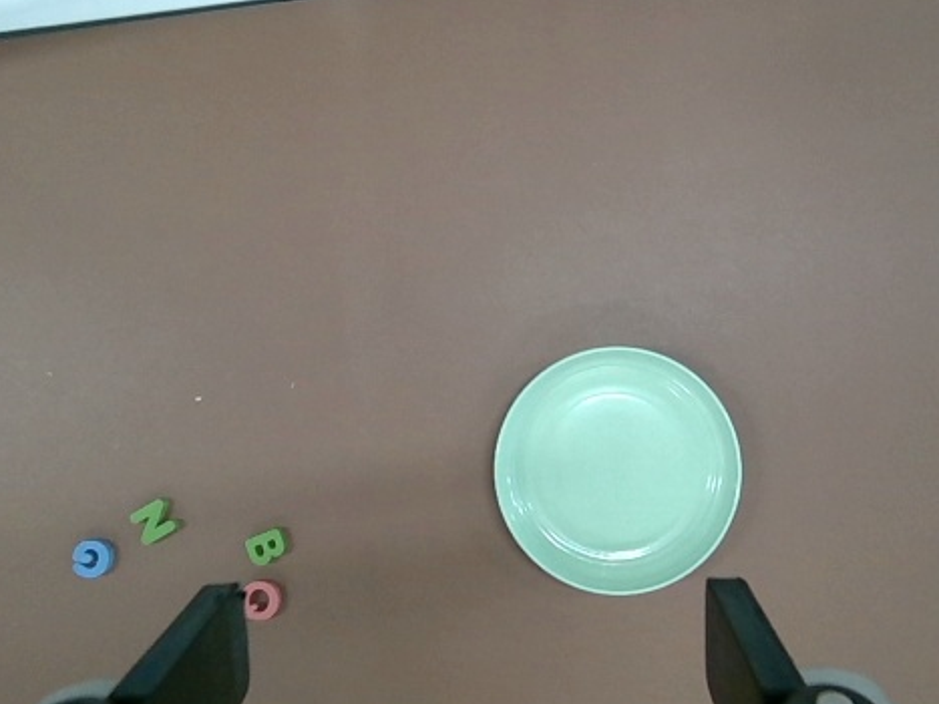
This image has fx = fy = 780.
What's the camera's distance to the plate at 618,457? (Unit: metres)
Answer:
Somewhere near 0.644 m.
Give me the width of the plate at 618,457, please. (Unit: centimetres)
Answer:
Around 19.7 cm, I'd say.
